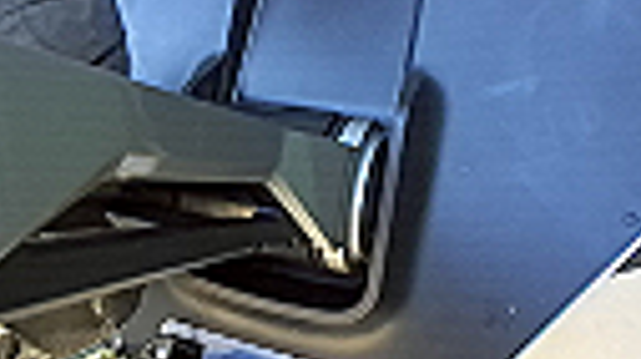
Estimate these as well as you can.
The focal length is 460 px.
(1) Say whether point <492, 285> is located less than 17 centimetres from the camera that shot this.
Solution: No.
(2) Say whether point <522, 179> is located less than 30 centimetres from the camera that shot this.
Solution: No.
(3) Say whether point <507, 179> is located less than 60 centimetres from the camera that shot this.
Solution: Yes.
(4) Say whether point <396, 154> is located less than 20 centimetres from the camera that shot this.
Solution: No.
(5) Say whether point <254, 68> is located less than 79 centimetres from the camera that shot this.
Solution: Yes.
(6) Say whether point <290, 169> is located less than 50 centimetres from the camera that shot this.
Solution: Yes.
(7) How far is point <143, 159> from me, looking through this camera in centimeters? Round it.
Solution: It's 16 centimetres away.
